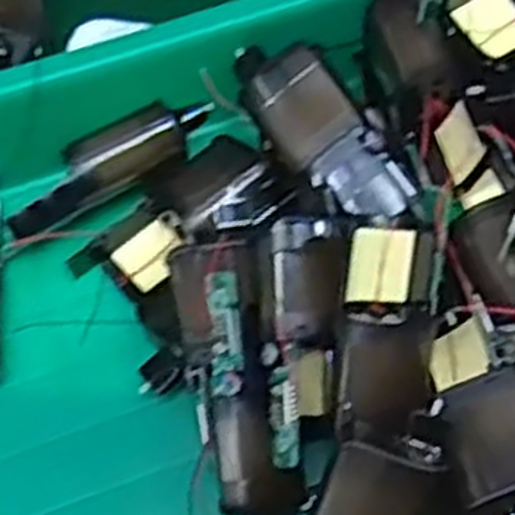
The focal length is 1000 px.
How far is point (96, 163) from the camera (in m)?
0.386
